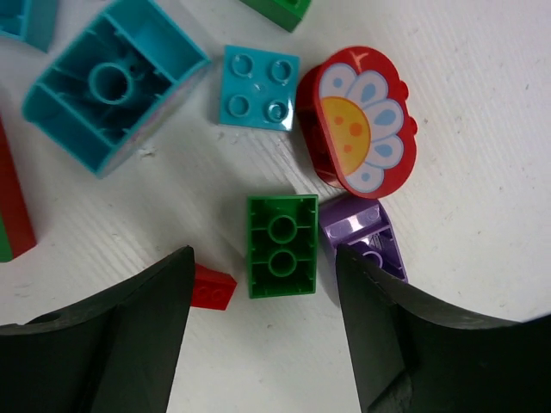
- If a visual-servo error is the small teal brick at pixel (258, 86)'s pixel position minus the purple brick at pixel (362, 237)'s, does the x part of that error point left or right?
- left
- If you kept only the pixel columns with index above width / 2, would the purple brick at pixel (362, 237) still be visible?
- yes
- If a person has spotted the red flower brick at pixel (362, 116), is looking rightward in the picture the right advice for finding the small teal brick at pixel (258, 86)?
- no
